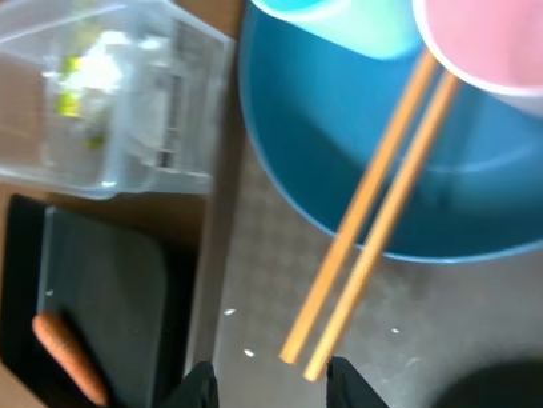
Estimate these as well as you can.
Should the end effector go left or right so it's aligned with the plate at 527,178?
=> right
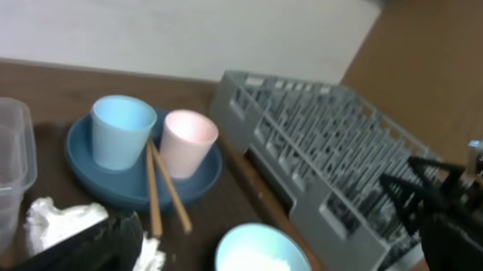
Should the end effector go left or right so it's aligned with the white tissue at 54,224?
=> left
